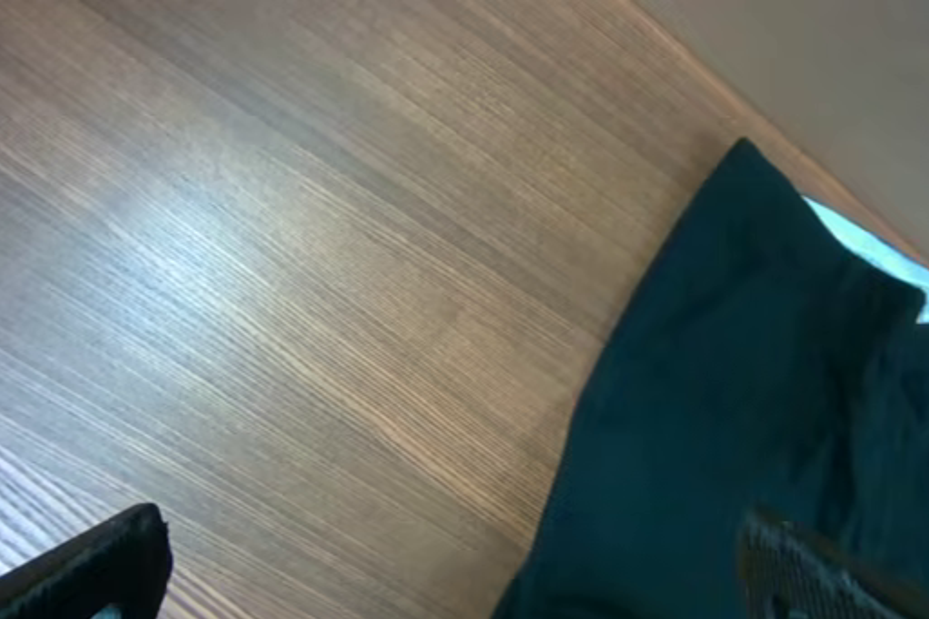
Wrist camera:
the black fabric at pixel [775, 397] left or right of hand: Right.
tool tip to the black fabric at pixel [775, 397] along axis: 279 millimeters.
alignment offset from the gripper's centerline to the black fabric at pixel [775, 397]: Right 225 millimeters / down 155 millimeters.
